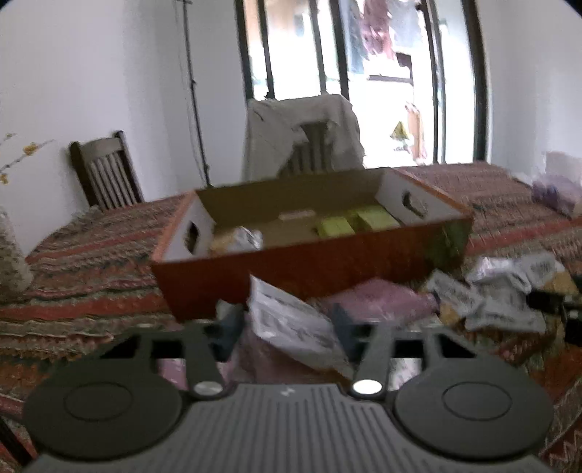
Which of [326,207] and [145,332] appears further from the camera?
[326,207]

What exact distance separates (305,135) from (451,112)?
1915 millimetres

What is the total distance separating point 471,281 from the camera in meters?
0.237

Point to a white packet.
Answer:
(291, 323)

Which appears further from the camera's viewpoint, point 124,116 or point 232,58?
point 232,58

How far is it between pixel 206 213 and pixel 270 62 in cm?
176.9

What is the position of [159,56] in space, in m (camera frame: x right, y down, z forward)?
(-0.903, -1.296, 1.409)

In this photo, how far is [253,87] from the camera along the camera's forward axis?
174.9 centimetres

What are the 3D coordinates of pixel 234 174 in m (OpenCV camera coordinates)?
(-0.387, -0.488, 1.874)

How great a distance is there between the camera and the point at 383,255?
243mm

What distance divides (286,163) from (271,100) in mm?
301

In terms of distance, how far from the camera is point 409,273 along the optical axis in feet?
0.856

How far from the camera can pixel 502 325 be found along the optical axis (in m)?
0.177

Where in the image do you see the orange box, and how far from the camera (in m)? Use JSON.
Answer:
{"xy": [313, 258], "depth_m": 0.231}

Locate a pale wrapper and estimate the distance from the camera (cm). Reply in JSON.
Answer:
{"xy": [240, 239], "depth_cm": 29.0}

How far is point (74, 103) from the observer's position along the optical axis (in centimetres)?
61.8

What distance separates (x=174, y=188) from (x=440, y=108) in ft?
7.623

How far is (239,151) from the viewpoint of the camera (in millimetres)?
1841

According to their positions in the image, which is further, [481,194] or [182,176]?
[182,176]

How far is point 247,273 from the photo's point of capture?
0.229m
